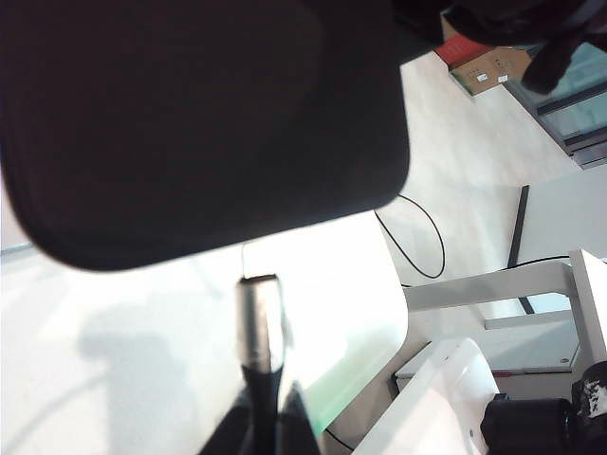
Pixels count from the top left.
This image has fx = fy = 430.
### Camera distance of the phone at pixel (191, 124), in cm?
7.2

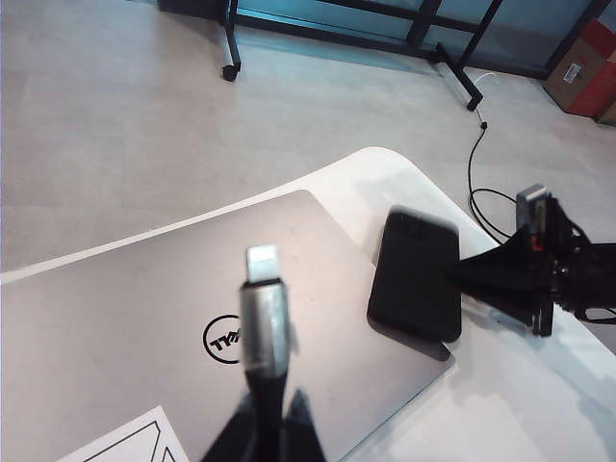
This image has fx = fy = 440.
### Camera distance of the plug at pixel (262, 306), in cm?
9.0

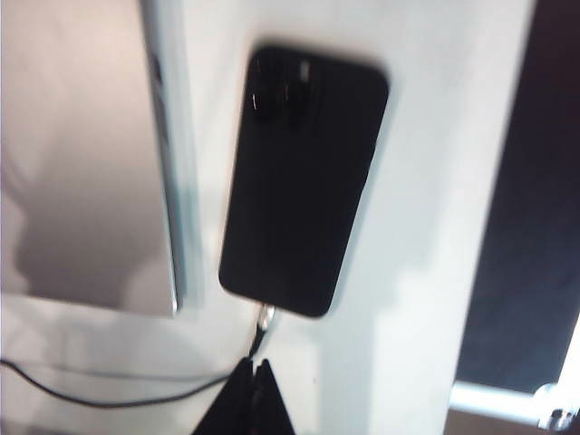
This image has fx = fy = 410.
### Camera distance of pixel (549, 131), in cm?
21.6

